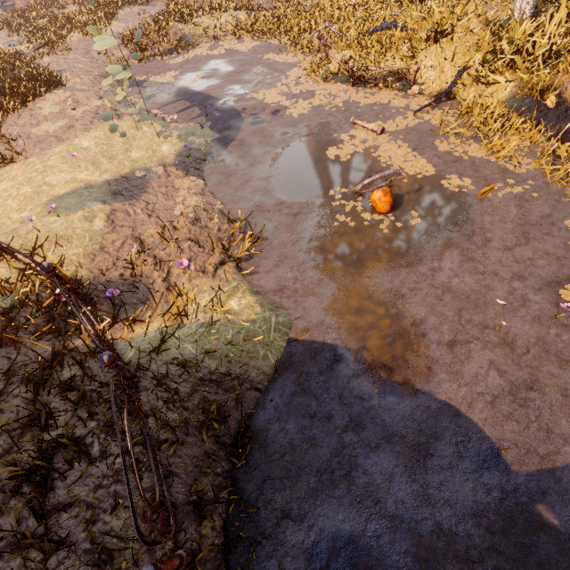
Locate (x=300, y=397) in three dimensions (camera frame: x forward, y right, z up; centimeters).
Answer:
(415, 23, -164)

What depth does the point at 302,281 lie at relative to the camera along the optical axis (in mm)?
5359

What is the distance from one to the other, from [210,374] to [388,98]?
33.9 feet

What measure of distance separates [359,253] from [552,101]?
669 centimetres

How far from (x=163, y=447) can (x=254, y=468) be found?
1172mm

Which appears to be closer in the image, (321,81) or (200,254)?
(200,254)

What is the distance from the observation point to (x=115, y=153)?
799 centimetres

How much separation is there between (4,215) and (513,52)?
46.9 feet

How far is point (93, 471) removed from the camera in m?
3.11

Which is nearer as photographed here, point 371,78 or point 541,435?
point 541,435

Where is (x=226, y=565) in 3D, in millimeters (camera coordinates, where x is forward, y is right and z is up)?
(3162, -647, -3118)

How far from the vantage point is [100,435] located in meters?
3.31

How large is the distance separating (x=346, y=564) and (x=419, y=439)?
163 cm

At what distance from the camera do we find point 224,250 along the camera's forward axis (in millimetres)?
5859

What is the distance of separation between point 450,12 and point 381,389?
1122 centimetres

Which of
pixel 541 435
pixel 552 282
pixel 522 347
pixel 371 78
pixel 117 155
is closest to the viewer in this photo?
pixel 541 435

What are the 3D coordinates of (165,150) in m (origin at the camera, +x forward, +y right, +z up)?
(8.20, -3.45, 3.86)

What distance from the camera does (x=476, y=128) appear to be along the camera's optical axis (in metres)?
7.90

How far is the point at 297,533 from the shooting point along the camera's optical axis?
10.8ft

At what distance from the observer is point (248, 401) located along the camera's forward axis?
410 cm

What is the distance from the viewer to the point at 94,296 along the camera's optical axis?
5184 mm

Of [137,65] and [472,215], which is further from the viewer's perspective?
[137,65]

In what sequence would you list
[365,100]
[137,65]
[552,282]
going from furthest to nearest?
1. [137,65]
2. [365,100]
3. [552,282]
